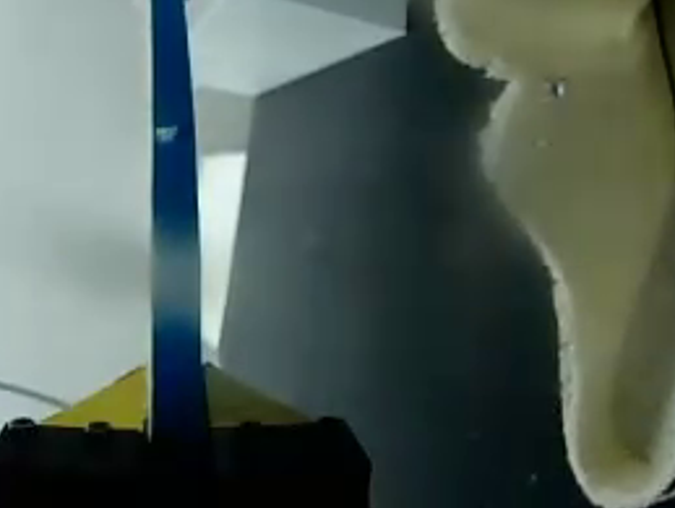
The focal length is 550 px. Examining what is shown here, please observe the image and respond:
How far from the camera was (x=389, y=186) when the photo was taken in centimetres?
41.5

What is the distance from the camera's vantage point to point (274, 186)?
2.068 ft

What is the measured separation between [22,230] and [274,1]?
4.367 ft

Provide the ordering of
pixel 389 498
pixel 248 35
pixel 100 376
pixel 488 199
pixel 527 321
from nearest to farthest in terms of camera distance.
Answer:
pixel 527 321 < pixel 488 199 < pixel 389 498 < pixel 248 35 < pixel 100 376

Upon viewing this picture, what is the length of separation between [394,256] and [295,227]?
189 millimetres

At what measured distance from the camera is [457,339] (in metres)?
0.330

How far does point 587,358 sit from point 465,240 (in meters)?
0.157

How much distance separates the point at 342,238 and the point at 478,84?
0.191 metres

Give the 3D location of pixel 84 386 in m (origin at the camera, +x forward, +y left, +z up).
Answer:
(1.520, 0.740, -0.426)

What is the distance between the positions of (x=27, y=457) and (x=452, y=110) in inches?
13.08

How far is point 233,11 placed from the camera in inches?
15.22

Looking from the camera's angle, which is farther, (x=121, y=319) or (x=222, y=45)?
(x=121, y=319)

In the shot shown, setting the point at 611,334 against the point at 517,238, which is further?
the point at 517,238

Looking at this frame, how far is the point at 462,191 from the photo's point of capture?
338 mm

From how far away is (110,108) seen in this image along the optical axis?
56.75 inches

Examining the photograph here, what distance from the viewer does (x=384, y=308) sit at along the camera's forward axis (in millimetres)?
407

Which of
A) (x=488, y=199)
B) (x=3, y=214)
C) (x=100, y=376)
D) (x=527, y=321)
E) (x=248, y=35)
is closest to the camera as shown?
(x=527, y=321)

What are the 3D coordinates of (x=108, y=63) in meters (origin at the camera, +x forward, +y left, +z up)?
(1.418, 0.648, 0.548)

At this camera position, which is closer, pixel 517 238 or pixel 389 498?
pixel 517 238

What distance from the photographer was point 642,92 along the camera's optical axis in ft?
0.540

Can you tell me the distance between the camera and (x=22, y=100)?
52.10 inches

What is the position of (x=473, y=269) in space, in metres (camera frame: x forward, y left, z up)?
(0.324, -0.082, -0.011)

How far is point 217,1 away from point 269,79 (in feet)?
0.809
